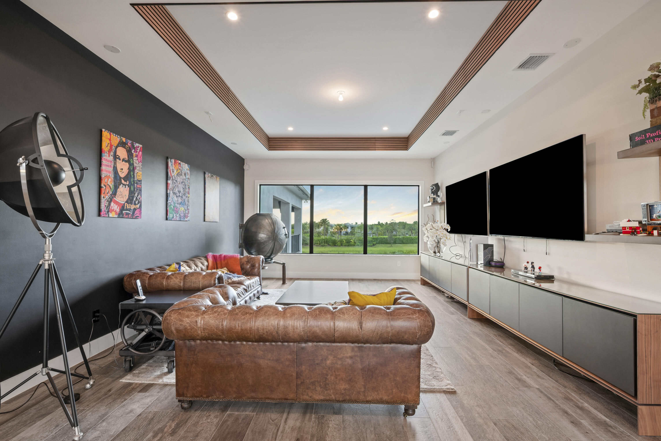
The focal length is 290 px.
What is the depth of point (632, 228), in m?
2.199
